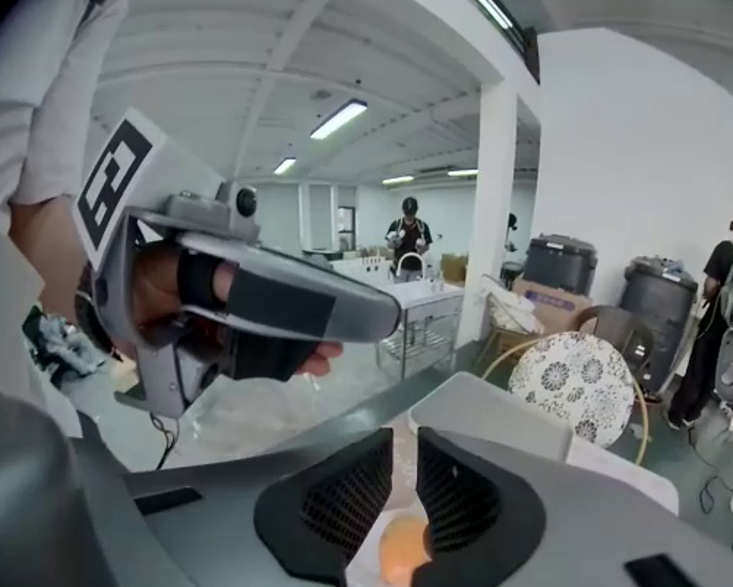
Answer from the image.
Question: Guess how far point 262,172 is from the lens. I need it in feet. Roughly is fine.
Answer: 16 ft.

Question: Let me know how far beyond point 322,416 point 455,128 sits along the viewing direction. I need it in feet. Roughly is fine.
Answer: 4 ft.

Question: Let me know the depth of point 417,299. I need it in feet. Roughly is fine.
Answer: 5 ft.

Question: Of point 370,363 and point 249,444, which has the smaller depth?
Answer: Point 249,444.

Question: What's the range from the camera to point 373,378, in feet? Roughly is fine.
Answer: 6 ft.

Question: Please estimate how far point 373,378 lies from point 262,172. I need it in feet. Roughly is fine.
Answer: 17 ft.

